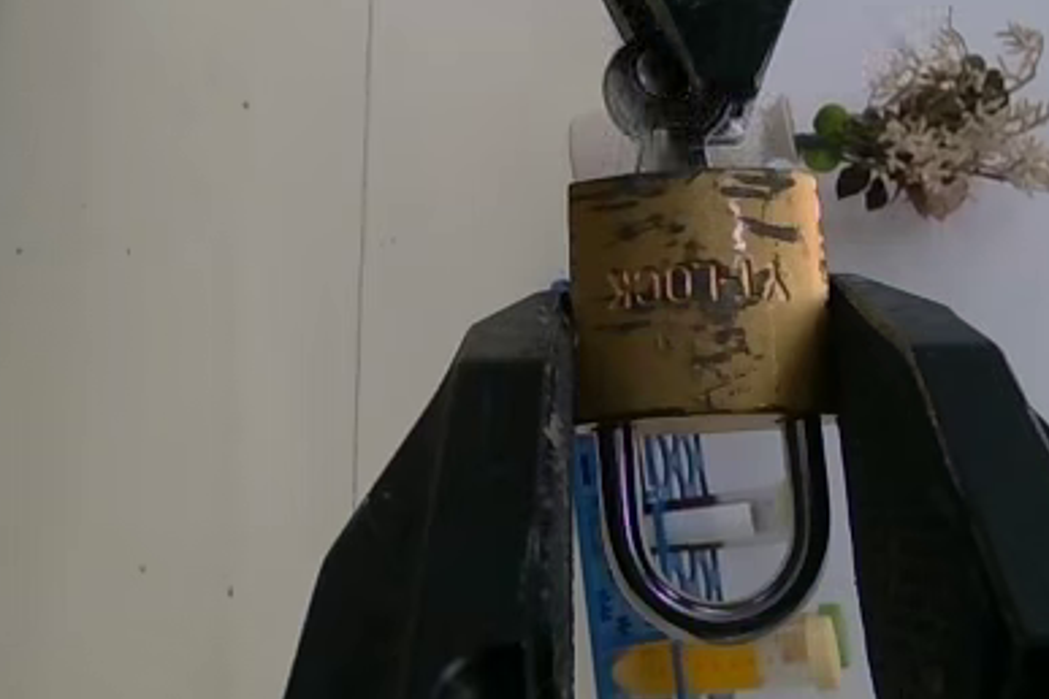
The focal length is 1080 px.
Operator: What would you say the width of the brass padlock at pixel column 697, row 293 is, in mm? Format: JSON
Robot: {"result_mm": 24}
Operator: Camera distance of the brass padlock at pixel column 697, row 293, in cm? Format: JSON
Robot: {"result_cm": 9.8}
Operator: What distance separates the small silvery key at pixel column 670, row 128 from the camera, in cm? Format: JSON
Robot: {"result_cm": 10.4}
